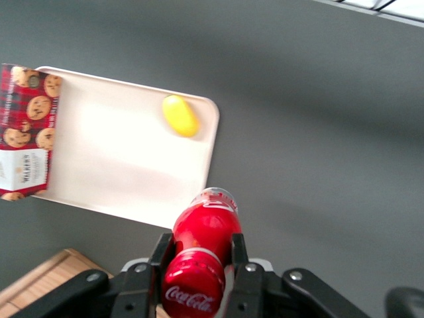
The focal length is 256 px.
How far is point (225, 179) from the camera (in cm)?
50.4
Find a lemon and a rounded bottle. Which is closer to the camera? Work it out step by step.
Lemon: at (180, 116), depth ≈ 44.6 cm
Rounded bottle: at (202, 254), depth ≈ 11.7 cm
Compare the depths: 11.7 < 44.6
Answer: rounded bottle
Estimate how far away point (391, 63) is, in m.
0.45
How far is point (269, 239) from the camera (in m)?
0.51
